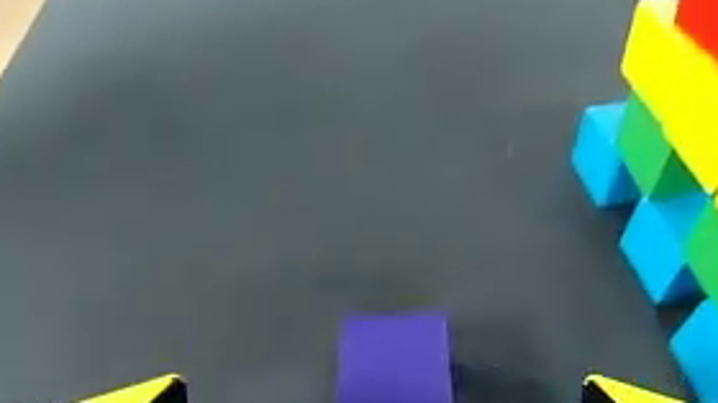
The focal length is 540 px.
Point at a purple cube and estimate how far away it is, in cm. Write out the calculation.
Position in the image: (391, 378)
Edge pixels: (334, 381), (452, 381)
Size in the image = 452 − 334 = 118 px
Real size ≈ 3.1 cm
Depth = focal length × real size ÷ size in the image = 540 × 3.1 ÷ 118 = 14.2 cm
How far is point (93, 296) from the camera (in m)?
0.185
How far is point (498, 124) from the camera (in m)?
0.248
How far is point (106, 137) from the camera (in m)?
0.249
